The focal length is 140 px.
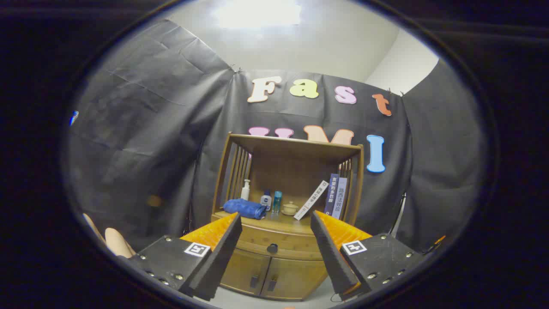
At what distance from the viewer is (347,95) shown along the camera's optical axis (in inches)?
42.12

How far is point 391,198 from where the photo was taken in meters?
0.749

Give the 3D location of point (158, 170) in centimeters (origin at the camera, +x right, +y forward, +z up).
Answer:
(-65.6, 56.2, -6.2)

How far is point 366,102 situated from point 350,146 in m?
0.953

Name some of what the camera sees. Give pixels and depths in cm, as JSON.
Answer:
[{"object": "small lidded pot", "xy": [291, 208], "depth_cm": 69.5}, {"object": "wooden cabinet", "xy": [274, 258], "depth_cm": 39.0}, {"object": "folded blue towel", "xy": [244, 208], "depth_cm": 55.2}]

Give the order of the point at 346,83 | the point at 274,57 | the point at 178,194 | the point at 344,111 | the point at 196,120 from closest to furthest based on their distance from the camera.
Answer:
the point at 178,194 → the point at 196,120 → the point at 344,111 → the point at 346,83 → the point at 274,57

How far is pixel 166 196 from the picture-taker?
24.84 inches

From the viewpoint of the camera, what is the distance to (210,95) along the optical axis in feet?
3.120

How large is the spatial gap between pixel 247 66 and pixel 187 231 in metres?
2.117

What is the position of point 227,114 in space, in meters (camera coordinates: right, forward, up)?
(-0.415, 1.038, 0.429)

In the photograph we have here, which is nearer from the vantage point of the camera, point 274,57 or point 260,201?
point 260,201

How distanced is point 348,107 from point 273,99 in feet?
2.141

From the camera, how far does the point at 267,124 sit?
1.015m

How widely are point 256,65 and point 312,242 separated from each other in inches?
80.00

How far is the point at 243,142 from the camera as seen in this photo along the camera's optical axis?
2.177 ft

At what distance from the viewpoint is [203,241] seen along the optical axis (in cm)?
7.6

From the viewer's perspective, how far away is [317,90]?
43.46 inches

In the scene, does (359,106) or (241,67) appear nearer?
(359,106)
